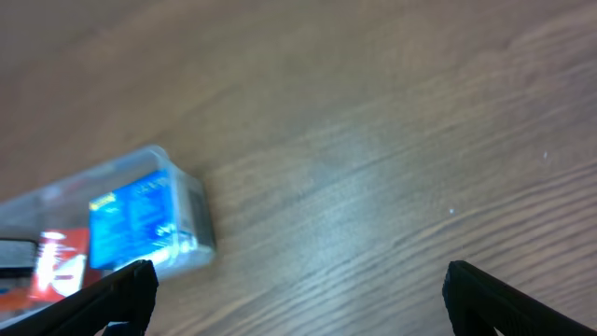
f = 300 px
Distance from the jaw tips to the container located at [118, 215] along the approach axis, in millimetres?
Measured along the approach axis, the fingertips are short of the container located at [118, 215] by 212 mm.
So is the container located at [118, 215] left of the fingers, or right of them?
In this image, the container located at [118, 215] sits on the gripper's left.
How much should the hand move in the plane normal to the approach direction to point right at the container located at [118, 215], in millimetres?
To line the gripper up with the container located at [118, 215] in its own frame, it should move 201 mm to the left and 119 mm down.
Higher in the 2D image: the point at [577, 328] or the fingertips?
In the 2D image, the fingertips appear higher than the point at [577, 328].
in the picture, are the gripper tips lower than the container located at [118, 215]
Yes.
